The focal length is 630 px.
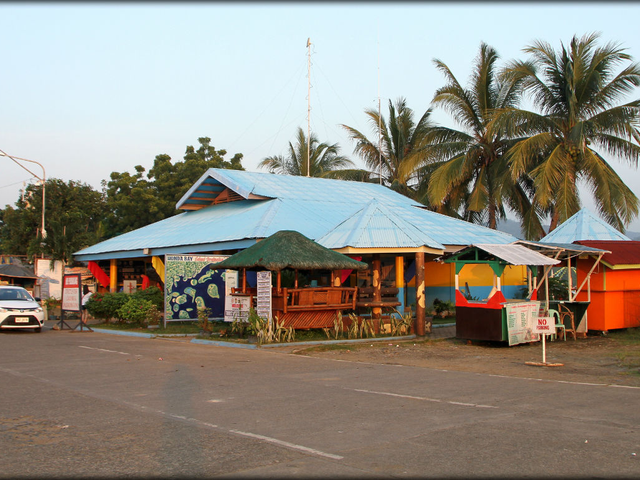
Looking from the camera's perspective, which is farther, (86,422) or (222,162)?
(222,162)

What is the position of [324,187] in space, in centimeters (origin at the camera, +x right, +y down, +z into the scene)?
(21, -240, 2882)

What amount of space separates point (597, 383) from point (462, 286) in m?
15.1

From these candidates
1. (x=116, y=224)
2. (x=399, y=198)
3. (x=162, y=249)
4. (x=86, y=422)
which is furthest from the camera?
(x=116, y=224)

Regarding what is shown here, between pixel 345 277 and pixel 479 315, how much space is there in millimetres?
5099

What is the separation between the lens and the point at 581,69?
2647 cm

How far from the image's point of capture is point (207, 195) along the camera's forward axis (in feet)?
92.8

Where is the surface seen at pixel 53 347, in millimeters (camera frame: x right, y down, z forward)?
(-7116, 2873, 16493)

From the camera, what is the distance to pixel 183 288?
20.8 metres

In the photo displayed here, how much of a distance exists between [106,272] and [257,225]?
14346 mm

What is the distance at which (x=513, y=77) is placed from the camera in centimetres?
2821

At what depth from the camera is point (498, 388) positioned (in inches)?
387

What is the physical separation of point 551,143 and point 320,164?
705 inches

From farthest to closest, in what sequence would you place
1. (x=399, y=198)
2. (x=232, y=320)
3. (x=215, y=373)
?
(x=399, y=198)
(x=232, y=320)
(x=215, y=373)

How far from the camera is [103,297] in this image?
23.0 meters

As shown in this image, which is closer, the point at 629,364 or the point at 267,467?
the point at 267,467

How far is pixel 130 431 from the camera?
22.9 feet

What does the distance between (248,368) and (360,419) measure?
5.03 meters

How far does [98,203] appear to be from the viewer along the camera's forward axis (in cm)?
3850

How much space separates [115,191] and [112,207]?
1771 millimetres

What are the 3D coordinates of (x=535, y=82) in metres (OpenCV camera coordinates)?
(9.55, -7.00, 28.21)

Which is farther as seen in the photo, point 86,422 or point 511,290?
point 511,290

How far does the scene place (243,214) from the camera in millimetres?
24088
